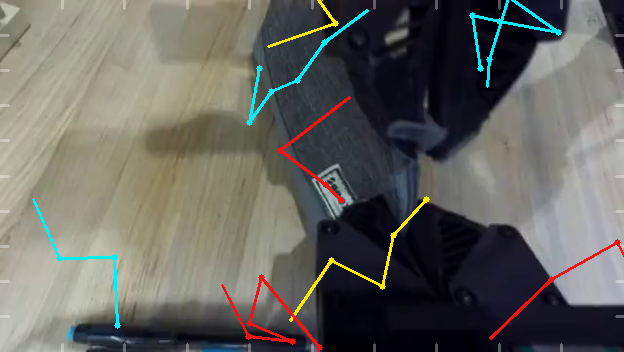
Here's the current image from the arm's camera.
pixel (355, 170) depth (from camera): 20.3 cm
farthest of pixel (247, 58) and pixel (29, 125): pixel (247, 58)
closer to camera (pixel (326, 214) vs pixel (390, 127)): pixel (390, 127)
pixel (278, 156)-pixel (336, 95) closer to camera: pixel (336, 95)
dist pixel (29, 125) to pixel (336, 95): 20.9 cm
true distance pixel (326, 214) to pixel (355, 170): 3.8 cm
